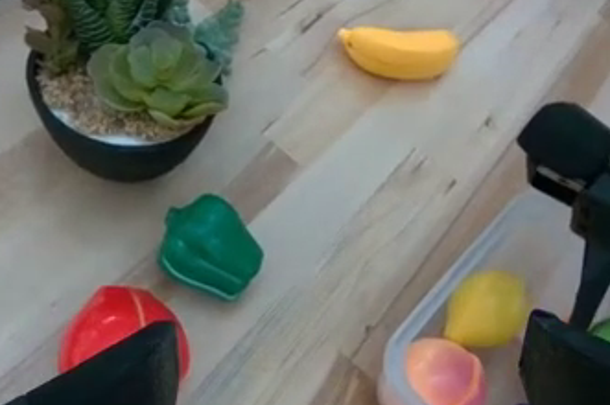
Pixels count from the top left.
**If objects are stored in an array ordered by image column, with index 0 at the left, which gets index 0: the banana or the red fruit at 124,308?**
The red fruit

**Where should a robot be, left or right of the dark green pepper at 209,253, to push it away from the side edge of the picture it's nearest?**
Left

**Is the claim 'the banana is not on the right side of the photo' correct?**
No

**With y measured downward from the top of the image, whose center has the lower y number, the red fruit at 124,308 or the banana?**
The banana

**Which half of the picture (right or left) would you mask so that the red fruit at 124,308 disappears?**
Left

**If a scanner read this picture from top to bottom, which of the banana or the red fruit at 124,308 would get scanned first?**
The banana

